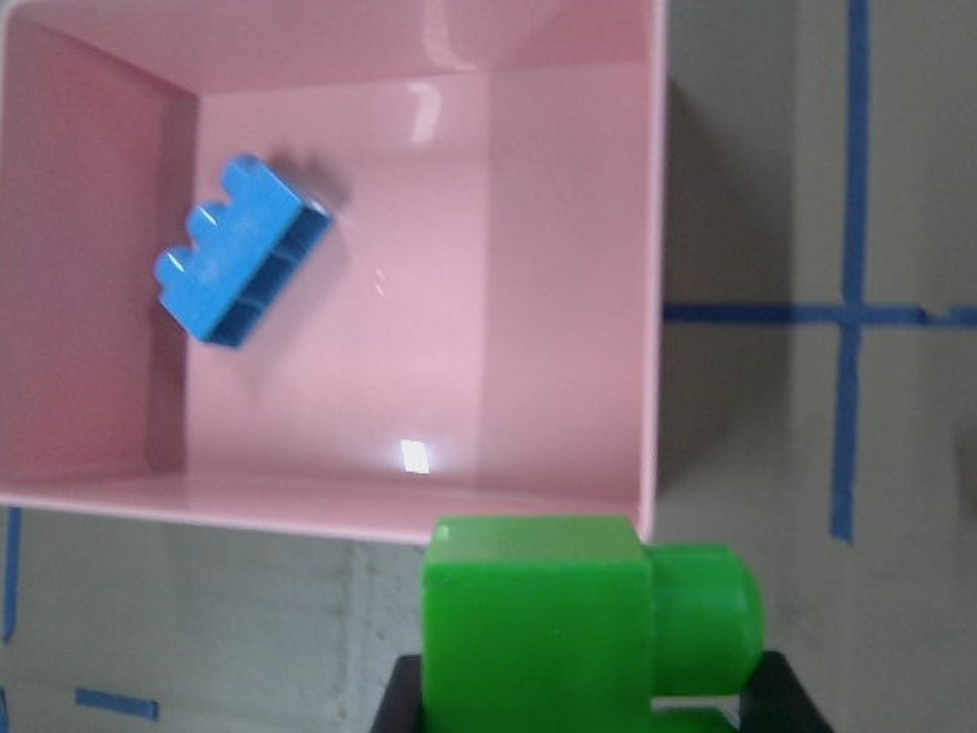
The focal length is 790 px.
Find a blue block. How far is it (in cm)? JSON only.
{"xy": [251, 241], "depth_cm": 41.6}
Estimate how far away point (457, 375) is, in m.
0.422
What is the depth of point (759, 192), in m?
0.388
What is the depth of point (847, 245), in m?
0.376
